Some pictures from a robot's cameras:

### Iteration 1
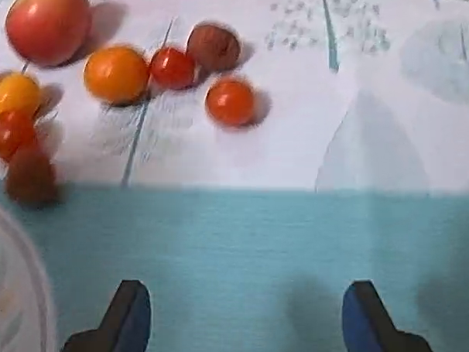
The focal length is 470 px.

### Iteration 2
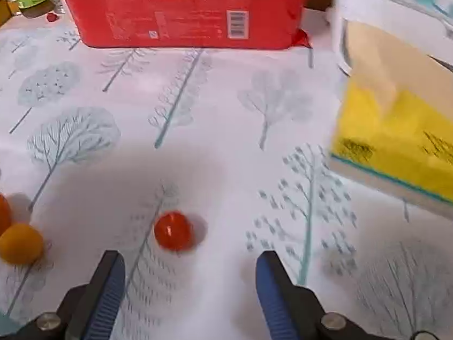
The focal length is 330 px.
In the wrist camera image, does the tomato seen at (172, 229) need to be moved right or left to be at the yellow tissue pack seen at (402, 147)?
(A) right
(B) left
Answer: A
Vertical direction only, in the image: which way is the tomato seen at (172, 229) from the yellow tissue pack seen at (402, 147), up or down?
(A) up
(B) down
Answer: B
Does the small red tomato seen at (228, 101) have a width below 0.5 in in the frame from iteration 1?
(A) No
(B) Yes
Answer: A
